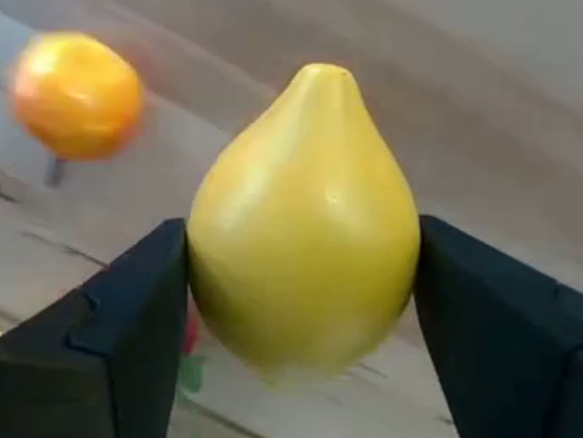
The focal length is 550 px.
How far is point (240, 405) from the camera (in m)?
0.178
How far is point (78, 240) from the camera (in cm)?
16.7
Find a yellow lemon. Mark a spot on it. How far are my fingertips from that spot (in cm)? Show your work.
Where the fingertips would meet: pixel (310, 239), depth ≈ 10.9 cm
Yellow lemon: pixel (302, 219), depth ≈ 8.6 cm
Forward = object depth - fingertip depth = 8.6 - 10.9 = -2.3 cm
Right of the fingertips ≈ -0.3 cm
Down from the fingertips ≈ -0.7 cm
Straight-line distance = √(forward² + right² + down²) = √((-2.3)² + (-0.3)² + (-0.7)²) = 2.4 cm
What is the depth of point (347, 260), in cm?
8.7
